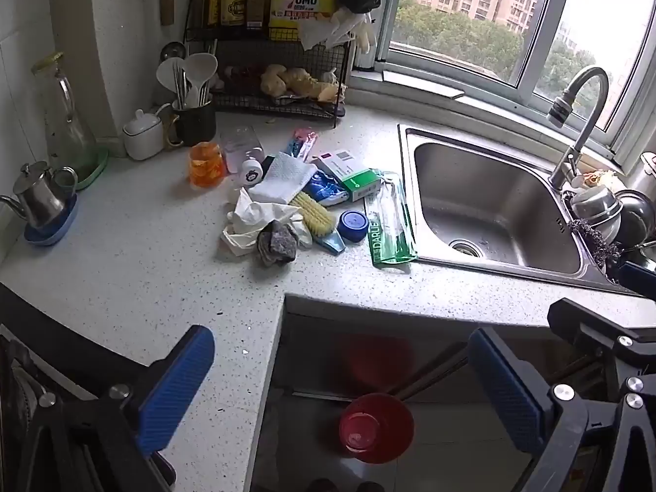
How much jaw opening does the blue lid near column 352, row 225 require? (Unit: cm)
It measures about 4.3 centimeters.

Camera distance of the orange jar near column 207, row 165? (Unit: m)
Somewhere near 0.422 meters.

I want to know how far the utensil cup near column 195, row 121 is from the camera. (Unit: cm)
Close to 48.4 centimeters.

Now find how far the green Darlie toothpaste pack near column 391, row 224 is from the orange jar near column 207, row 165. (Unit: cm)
About 29.7 centimeters apart.

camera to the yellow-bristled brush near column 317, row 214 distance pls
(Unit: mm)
The depth is 407 millimeters.

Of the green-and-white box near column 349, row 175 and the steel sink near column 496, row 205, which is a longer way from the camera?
The steel sink is farther.

